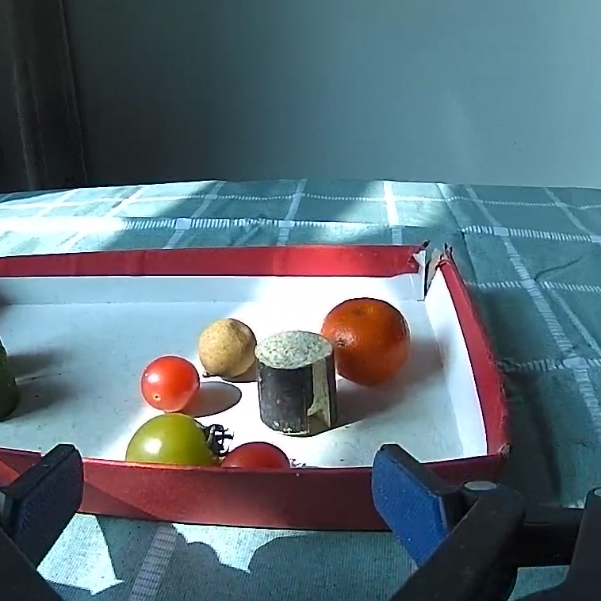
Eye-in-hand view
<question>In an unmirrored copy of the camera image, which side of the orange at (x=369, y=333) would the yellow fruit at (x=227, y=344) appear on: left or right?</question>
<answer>left</answer>
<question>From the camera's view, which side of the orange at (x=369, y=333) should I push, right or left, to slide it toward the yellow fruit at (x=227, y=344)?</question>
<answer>right</answer>
